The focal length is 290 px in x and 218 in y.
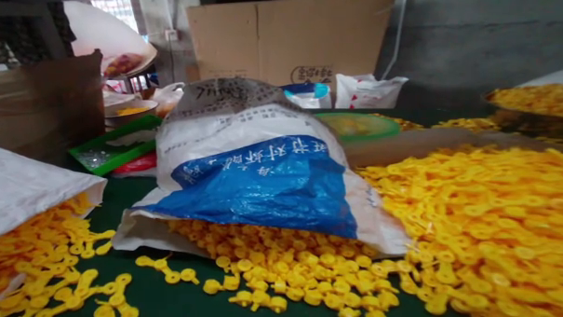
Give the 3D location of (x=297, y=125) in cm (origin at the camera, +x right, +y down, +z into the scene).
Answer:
(2.0, -6.6, 45.5)

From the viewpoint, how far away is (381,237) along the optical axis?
43.1 cm

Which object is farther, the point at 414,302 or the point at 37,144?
the point at 37,144

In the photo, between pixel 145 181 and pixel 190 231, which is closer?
pixel 190 231

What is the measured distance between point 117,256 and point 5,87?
0.393 meters

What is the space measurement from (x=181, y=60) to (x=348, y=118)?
177.9 centimetres

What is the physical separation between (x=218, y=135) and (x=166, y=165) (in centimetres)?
12.6

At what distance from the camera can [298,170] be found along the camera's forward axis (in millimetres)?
386

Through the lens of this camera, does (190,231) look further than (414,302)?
Yes

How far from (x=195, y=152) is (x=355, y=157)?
1.233ft

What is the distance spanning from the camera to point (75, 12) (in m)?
1.877

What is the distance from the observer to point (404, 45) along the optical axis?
7.244ft

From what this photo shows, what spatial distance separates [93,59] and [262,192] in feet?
2.021

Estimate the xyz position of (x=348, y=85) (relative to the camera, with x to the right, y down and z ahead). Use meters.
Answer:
(0.441, -0.669, 2.159)

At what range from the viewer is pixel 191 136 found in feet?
1.653

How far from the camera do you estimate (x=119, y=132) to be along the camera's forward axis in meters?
0.698

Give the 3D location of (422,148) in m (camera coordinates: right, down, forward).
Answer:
(0.289, -0.027, 0.688)

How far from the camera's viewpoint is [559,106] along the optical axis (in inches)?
33.99

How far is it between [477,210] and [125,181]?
0.627 m

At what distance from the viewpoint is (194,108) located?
0.557m

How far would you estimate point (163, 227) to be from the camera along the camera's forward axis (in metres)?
0.445

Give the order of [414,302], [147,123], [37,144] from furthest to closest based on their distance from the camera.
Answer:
[147,123] → [37,144] → [414,302]

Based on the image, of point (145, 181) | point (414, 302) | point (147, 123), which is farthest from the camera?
point (147, 123)
